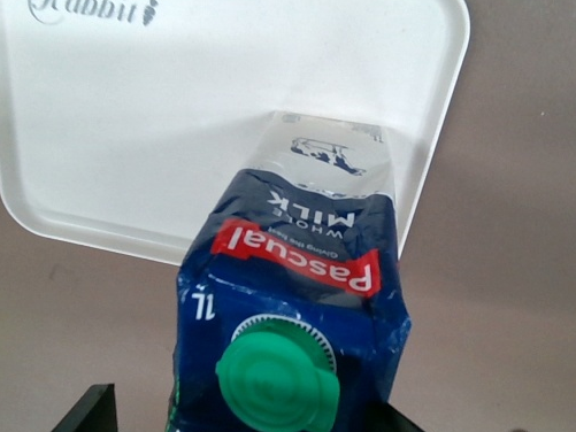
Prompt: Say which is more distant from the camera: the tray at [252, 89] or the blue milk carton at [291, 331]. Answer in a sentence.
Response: The tray is further.

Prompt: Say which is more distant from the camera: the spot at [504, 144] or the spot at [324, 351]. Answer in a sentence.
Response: The spot at [504, 144] is further.

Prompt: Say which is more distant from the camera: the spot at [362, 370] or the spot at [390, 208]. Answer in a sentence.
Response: The spot at [390, 208] is further.

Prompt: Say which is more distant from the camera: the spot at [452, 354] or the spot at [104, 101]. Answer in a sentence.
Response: The spot at [452, 354] is further.

